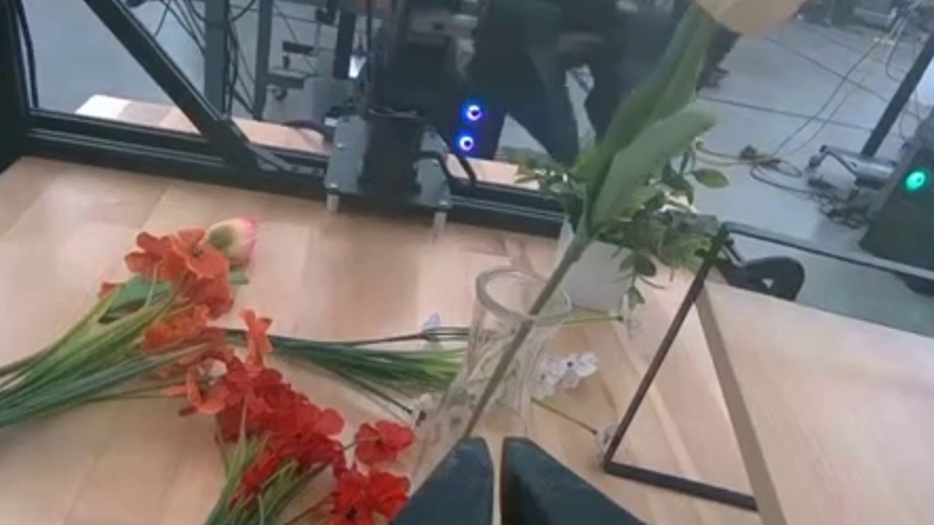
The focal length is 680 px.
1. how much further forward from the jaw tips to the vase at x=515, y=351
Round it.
8 inches.
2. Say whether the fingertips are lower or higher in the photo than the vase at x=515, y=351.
In the photo, the fingertips appear lower than the vase at x=515, y=351.
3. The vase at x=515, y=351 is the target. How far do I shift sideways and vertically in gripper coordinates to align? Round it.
Right: 1 inch / down: 2 inches.
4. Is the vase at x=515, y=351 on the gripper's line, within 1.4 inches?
no
